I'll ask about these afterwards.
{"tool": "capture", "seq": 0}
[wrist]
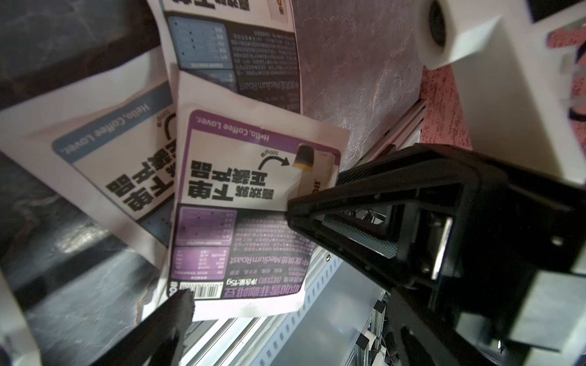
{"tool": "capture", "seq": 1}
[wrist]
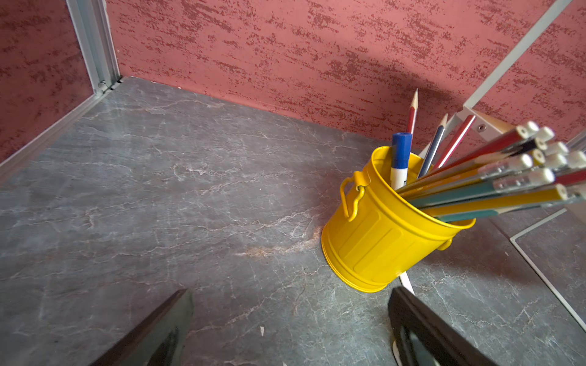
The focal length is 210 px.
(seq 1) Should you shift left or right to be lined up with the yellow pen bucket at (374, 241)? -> right
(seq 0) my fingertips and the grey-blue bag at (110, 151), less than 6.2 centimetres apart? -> no
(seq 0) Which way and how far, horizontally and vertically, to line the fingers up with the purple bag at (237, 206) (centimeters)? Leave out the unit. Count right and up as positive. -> -2.8, +2.9
